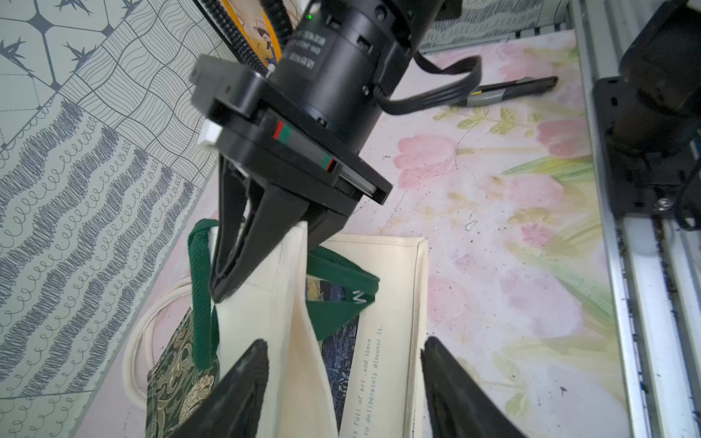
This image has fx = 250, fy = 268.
Where do I need to move, side to side and up and down, to be pointing at the canvas bag at pixel 280,296?
A: 31 millimetres right; 2 millimetres up
B: 31 millimetres left; 2 millimetres up
-> B: 31 millimetres left; 2 millimetres up
